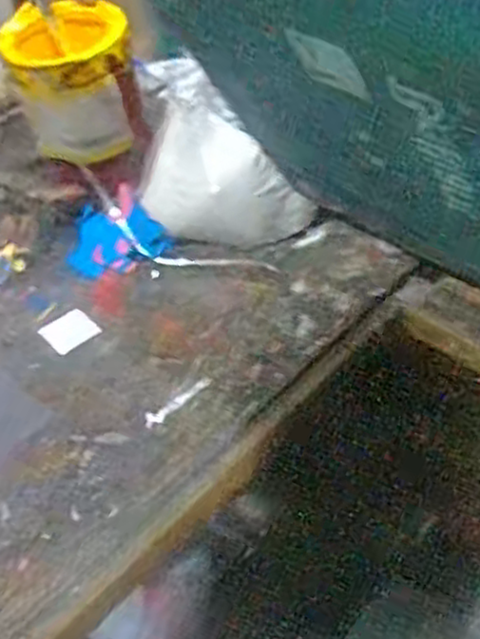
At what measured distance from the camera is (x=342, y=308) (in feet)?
2.08

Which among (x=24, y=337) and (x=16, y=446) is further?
(x=24, y=337)

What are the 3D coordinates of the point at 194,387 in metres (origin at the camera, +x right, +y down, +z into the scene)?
(-0.036, 0.055, 0.587)

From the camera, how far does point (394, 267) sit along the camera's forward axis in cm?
66.5

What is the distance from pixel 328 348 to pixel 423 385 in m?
0.08

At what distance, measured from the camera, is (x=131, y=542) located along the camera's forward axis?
0.50 metres

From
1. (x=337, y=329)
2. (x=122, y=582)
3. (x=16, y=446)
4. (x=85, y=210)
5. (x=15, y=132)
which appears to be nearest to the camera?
(x=122, y=582)

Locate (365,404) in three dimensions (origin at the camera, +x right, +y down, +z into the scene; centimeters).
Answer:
(9.8, 6.7, 56.7)

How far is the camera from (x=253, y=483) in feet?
1.75

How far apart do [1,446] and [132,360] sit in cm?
12.1

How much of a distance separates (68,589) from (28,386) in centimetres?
18.1

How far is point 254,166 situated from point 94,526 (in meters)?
0.33

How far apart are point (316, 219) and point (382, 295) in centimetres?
10.7

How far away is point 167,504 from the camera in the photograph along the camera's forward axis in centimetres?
52.0

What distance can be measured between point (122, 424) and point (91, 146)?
0.30 meters

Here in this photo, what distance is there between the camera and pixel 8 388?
1.985 feet

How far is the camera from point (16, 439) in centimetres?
56.5

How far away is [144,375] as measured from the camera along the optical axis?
600 mm

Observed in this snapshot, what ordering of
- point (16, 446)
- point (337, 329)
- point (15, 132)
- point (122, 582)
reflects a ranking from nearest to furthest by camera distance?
point (122, 582)
point (16, 446)
point (337, 329)
point (15, 132)

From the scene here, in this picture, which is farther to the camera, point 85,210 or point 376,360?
point 85,210

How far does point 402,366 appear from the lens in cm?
58.9

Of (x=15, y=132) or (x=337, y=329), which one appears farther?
(x=15, y=132)

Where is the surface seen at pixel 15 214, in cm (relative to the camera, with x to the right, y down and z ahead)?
(-20.5, -9.4, 73.3)
